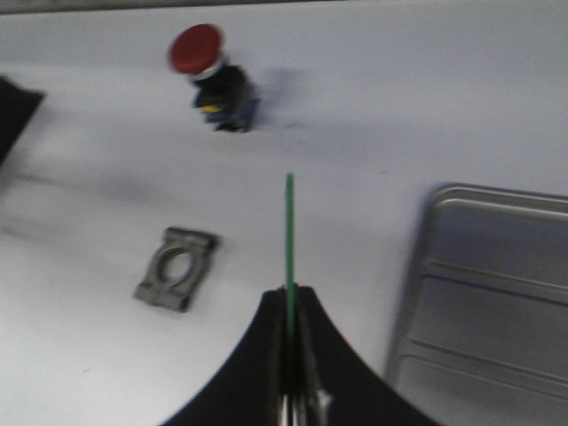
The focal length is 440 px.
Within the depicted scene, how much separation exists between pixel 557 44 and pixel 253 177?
22.1cm

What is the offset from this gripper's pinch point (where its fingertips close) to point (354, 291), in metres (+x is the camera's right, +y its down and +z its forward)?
(0.041, 0.021, 0.145)

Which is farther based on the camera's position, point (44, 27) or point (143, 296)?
point (44, 27)

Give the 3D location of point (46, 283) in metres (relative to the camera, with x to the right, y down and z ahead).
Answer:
(-0.180, 0.062, 0.338)

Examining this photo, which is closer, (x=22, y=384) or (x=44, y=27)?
(x=22, y=384)

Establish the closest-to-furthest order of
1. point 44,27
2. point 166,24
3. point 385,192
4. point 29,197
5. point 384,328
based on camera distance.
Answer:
1. point 384,328
2. point 385,192
3. point 29,197
4. point 166,24
5. point 44,27

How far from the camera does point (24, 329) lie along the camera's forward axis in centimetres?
32.5

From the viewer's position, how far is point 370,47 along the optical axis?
33.8 centimetres

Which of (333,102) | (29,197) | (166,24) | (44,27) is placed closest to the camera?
(333,102)

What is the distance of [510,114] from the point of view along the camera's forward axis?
0.914 ft

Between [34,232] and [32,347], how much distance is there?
9.7cm

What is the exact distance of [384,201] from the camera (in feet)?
0.92

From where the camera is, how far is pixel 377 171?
0.954 feet

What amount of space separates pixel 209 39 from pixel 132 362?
216 mm

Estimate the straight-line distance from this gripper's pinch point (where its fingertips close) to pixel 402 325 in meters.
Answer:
0.15

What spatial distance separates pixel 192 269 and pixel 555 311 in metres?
0.21

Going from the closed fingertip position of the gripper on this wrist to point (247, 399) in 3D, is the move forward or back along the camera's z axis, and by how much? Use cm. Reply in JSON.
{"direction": "back", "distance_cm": 4.8}

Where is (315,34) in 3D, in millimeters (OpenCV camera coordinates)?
(28, -139, 362)

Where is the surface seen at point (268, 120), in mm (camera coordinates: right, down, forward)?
(-10, -64, 339)

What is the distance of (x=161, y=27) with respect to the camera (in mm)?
431

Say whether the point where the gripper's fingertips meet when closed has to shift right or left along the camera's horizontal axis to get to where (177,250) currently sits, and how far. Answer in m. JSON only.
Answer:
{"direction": "left", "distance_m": 0.076}

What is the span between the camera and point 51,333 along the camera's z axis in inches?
12.45

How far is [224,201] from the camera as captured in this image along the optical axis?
12.55 inches

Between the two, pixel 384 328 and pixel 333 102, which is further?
pixel 333 102

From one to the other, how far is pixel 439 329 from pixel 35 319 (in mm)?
283

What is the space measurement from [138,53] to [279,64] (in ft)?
0.50

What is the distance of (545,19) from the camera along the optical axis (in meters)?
0.30
